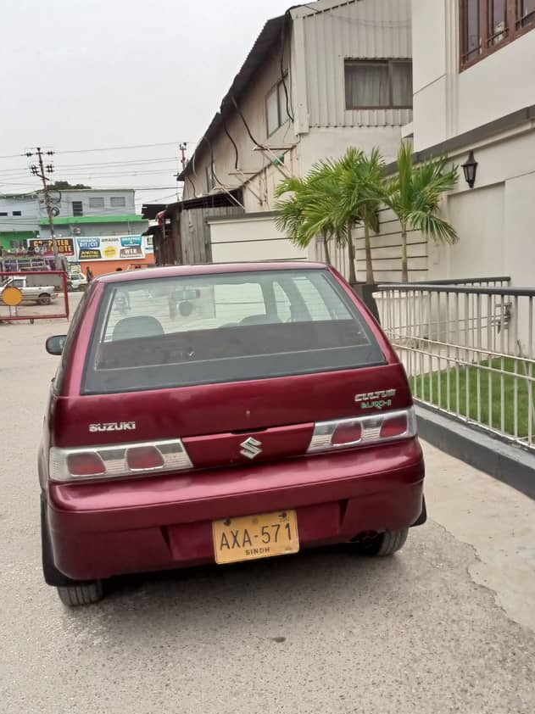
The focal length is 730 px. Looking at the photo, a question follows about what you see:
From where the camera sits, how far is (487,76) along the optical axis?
1009cm

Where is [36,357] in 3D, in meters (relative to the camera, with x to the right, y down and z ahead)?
(-4.33, 0.01, 13.69)

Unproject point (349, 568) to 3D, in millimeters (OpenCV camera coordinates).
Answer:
(412, 1061, 3609)

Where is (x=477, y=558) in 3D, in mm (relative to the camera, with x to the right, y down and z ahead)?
(1066, 1021, 3636)

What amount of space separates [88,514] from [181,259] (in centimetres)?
2415

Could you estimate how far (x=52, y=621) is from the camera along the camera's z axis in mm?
3270

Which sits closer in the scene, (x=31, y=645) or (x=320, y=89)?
(x=31, y=645)

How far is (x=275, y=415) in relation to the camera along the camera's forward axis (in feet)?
9.73

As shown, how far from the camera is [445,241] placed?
1068cm

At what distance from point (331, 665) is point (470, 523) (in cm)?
163

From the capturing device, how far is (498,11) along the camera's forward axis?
994 cm

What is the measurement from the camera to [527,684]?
101 inches

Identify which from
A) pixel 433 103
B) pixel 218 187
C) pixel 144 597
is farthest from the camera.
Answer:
pixel 218 187

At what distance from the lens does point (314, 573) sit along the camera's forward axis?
3.57 m

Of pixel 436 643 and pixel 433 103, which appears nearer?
pixel 436 643

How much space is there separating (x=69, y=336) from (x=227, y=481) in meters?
1.10

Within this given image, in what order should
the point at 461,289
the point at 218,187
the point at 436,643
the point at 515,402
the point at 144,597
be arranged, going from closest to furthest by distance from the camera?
the point at 436,643
the point at 144,597
the point at 515,402
the point at 461,289
the point at 218,187

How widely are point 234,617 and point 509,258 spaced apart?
719cm

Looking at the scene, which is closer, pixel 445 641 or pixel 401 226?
pixel 445 641

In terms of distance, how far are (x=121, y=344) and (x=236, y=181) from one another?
2331cm

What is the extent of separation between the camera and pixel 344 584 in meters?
3.44

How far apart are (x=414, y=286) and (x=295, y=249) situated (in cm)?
1132

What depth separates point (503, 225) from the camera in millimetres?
9491
